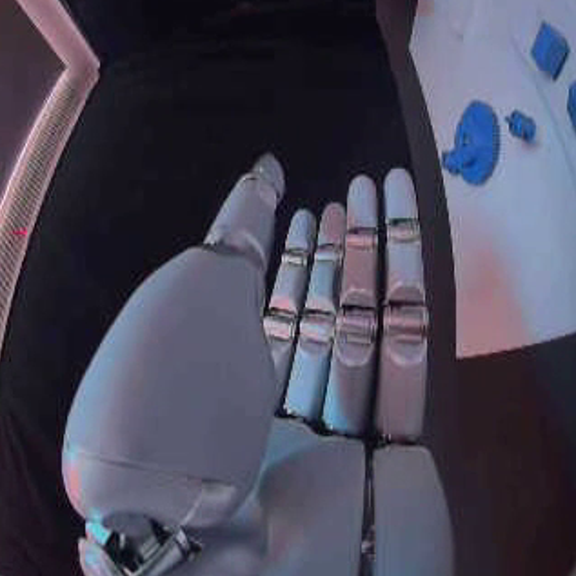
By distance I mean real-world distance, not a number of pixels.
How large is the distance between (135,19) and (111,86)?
375 mm

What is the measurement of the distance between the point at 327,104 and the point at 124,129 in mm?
948

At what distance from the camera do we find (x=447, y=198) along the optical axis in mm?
260

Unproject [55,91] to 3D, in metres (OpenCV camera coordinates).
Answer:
(-1.441, -1.028, 0.868)

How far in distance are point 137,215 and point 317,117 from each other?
722 millimetres

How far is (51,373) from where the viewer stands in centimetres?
70.2

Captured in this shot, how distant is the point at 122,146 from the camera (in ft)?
2.871

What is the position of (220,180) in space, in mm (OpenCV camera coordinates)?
(-219, -289, 759)

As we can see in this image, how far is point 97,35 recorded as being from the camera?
0.926 meters

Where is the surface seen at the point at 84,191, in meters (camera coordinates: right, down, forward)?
(-0.969, -0.374, 0.860)

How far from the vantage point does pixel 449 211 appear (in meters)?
0.256

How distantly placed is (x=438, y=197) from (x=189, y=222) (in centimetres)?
69.9

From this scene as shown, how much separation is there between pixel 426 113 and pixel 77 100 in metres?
1.888

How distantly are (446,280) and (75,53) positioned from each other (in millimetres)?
2128

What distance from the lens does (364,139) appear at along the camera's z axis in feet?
2.340

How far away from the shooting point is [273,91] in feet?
2.661

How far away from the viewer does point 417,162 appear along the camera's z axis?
1.114ft

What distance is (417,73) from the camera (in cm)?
30.4
